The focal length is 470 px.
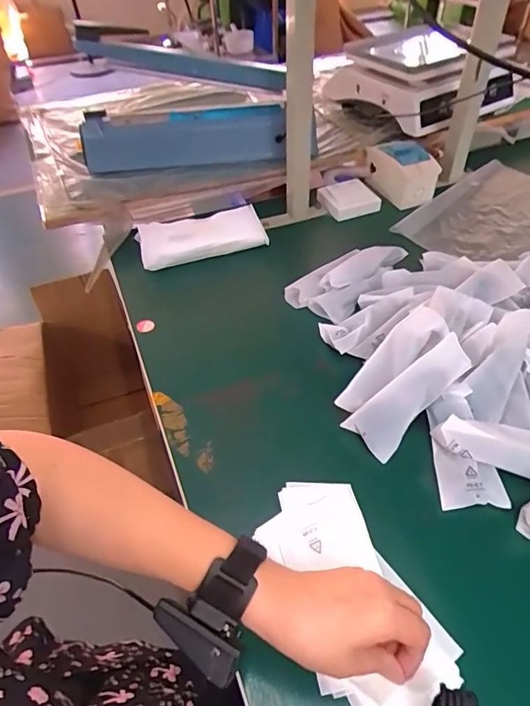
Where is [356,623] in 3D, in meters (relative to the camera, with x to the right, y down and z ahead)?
(0.061, 0.182, 0.317)

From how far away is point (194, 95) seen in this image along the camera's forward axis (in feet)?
3.639

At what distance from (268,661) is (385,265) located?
0.527m

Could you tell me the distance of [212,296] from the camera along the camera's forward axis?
0.866 m

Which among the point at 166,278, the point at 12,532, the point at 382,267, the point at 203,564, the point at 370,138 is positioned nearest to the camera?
the point at 12,532

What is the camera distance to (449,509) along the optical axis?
45.4 cm

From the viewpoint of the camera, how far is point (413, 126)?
0.851 m

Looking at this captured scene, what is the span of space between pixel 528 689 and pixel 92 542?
371mm

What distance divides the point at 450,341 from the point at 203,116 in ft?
1.900

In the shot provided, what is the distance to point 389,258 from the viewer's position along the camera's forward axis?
0.702 meters

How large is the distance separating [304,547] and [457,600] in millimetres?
152

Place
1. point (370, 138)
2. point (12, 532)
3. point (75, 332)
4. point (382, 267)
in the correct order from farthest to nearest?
point (75, 332) > point (370, 138) > point (382, 267) > point (12, 532)

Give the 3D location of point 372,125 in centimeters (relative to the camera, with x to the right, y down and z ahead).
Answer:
(21.3, -45.2, 93.8)

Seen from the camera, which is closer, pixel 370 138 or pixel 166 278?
pixel 166 278

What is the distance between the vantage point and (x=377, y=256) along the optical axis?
0.699 m

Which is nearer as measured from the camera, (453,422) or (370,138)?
(453,422)

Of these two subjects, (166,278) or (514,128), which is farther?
(514,128)

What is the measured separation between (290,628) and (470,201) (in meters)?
0.804

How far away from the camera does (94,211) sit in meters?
0.760

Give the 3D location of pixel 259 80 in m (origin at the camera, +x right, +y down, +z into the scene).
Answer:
(-0.010, -0.451, 0.780)

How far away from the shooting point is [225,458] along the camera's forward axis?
55.9cm

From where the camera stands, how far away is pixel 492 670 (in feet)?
1.328

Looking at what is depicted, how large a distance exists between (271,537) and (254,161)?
0.674 metres
